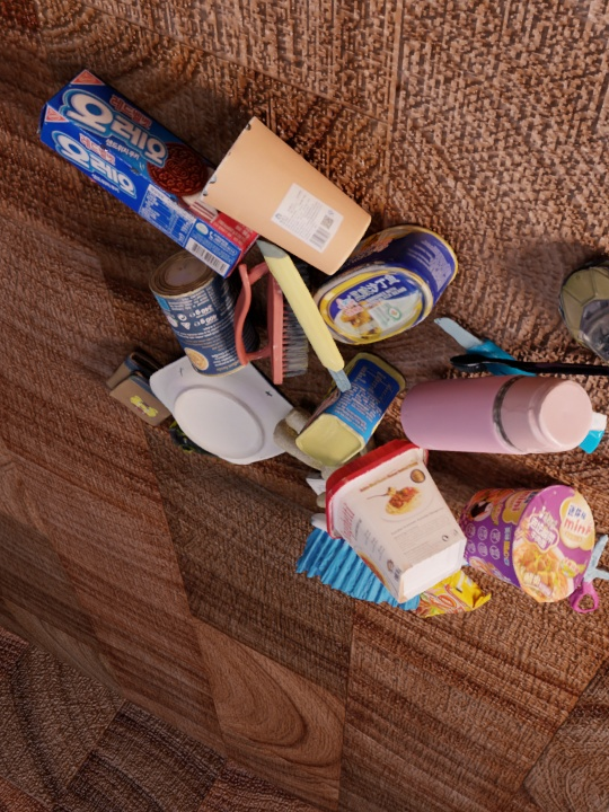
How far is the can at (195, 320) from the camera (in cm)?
101.3
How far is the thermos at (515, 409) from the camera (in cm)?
88.1
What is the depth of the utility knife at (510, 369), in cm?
89.7
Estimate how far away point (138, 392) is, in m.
1.258
